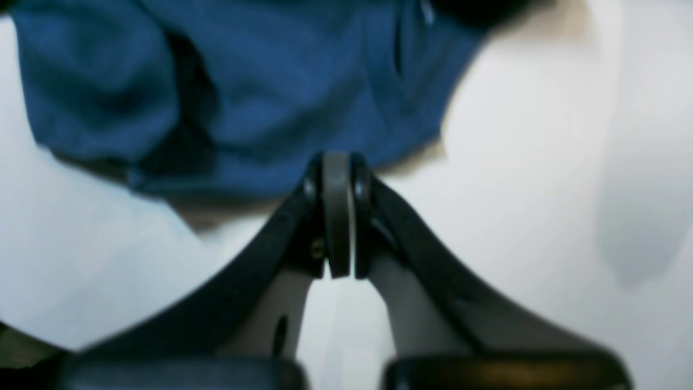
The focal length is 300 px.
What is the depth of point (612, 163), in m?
0.188
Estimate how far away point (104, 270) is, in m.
0.174
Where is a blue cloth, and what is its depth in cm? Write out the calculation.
Position in the image: (196, 90)
Edges: (25, 98), (448, 98)
Size in pixels = 448 − 25 = 423 px
Physical size ≈ 24.1 cm
Distance = focal length × physical size ÷ size in pixels = 300 × 24.1 ÷ 423 = 17.1 cm
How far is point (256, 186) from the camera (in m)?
0.175
